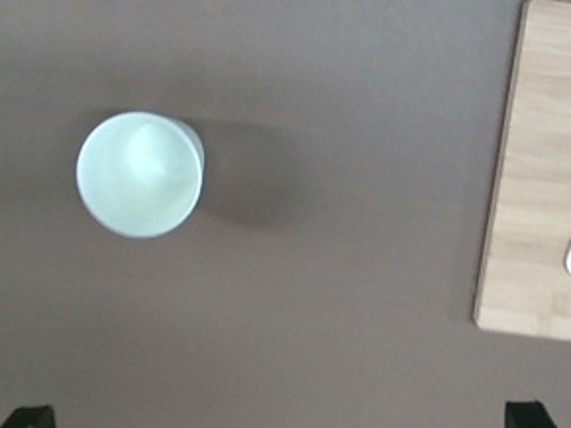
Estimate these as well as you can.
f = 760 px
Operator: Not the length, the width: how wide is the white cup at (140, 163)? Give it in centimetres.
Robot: 7.5 centimetres
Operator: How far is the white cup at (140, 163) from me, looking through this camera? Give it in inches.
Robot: 18.6 inches
